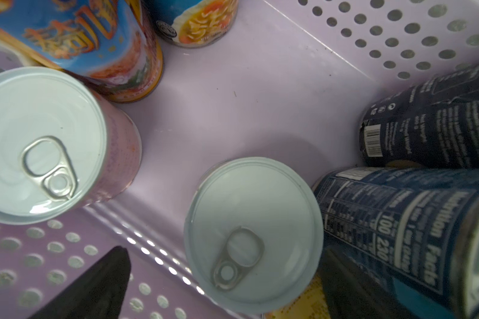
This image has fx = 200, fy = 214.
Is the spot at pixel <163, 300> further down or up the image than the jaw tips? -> down
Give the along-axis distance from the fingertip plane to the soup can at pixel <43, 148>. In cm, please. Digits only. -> 3.0
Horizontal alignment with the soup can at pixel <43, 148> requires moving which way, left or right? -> left
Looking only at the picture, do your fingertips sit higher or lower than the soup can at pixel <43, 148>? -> lower
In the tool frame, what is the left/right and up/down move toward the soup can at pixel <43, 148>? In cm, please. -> 9.4 to the left, 3.9 up
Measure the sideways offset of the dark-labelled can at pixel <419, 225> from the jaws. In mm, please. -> 80 to the right
